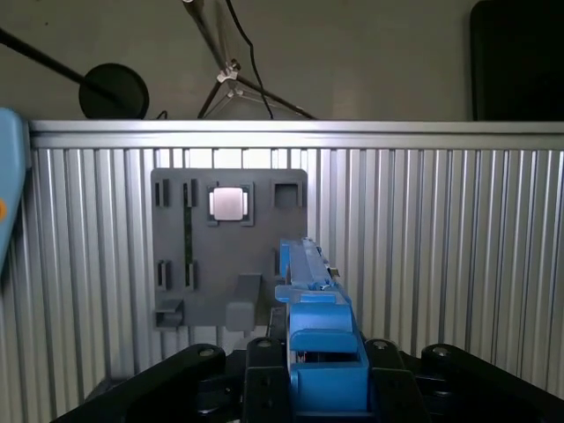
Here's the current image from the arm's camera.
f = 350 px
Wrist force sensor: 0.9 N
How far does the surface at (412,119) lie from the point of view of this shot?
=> Around 129.5 cm.
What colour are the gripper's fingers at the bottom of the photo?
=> The gripper's fingers are blue.
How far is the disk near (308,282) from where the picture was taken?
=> I'd estimate 14.9 cm.
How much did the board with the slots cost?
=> Can't tell from the photo.
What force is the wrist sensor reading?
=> The wrist sensor is reading 0.9 N.
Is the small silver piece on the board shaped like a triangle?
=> No, the small silver piece is roughly square.
